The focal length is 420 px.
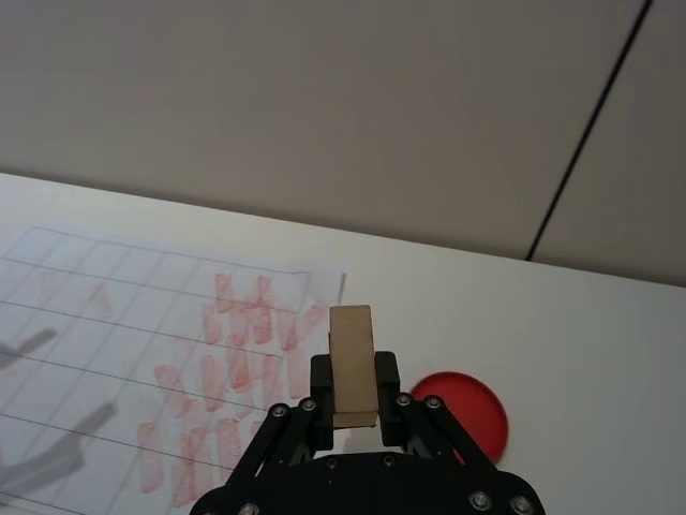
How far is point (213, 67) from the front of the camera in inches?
13.25

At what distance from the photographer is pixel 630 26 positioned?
0.882 ft

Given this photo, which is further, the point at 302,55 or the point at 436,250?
the point at 436,250

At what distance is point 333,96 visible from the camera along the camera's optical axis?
0.333 m

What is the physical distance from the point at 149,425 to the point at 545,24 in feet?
1.215

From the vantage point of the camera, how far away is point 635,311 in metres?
0.345

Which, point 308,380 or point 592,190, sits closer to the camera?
point 308,380

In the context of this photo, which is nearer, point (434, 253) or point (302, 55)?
point (302, 55)

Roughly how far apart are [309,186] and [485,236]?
6.67 inches

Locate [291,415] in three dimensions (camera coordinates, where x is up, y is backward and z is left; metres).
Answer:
(-0.054, -0.143, 0.018)

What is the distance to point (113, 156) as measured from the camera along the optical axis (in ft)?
1.351

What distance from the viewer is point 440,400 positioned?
14.6 cm

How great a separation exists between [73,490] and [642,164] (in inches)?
17.73

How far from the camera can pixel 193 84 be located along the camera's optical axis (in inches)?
13.74

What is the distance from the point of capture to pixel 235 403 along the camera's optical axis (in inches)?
11.14

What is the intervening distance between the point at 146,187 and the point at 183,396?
0.782ft

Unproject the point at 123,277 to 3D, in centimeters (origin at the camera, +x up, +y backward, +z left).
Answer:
(-1.7, -34.7, 18.4)

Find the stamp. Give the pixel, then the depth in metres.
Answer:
(351, 362), 0.163 metres
